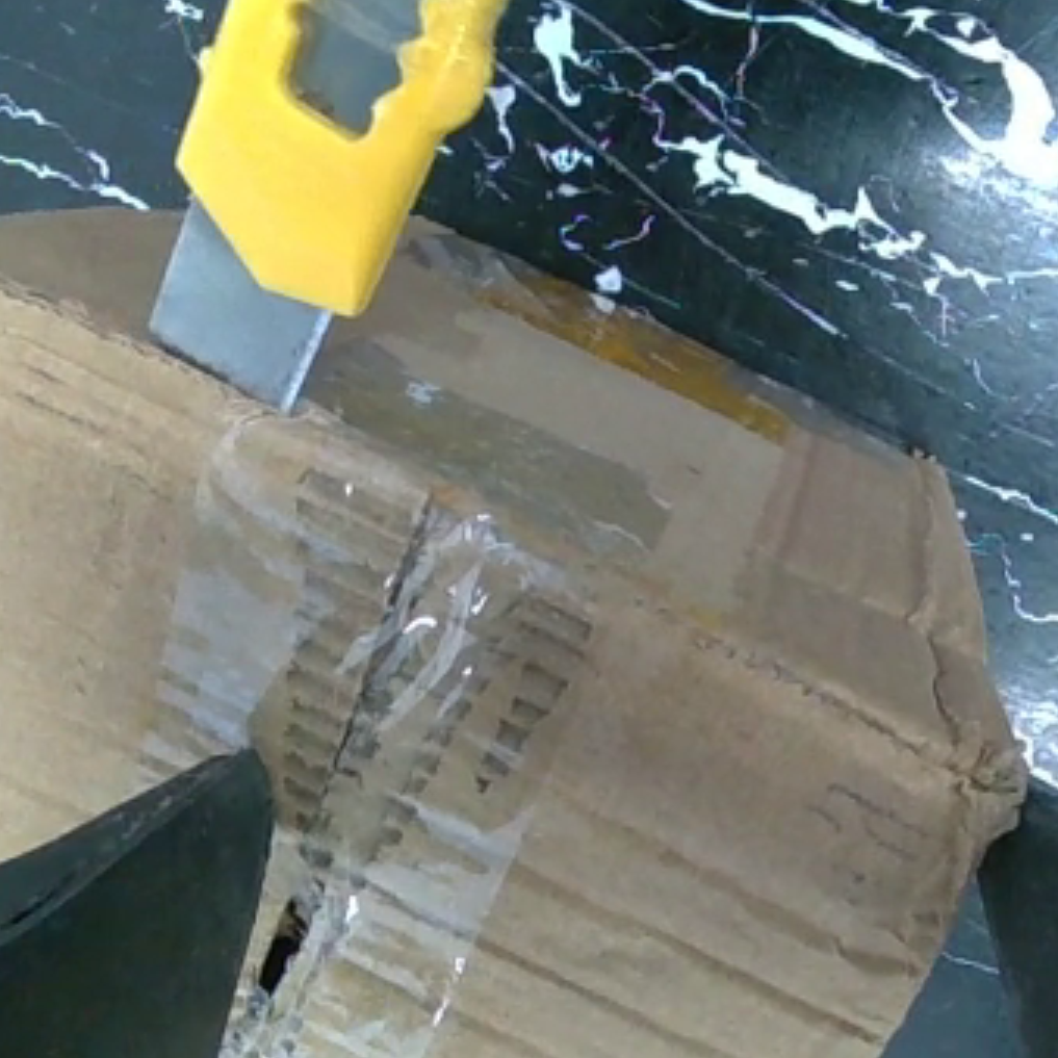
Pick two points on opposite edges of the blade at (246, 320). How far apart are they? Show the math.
True size: about 1.8 cm
Edge pixels: (170, 266), (310, 366)
Apparent size = sqrt((310 - 170)^2 + (366 - 266)^2) = 172 px
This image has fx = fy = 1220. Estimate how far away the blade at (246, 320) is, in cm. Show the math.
Distance from the camera = focal length * true size / apparent size = 1220 * 1.8 / 172 = 12.8 cm
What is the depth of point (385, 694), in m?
0.14
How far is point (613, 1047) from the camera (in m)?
0.15
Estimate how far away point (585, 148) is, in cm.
28.9
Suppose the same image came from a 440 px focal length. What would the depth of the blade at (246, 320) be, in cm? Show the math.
Distance from the camera = focal length * true size / apparent size = 440 * 1.8 / 172 = 4.6 cm
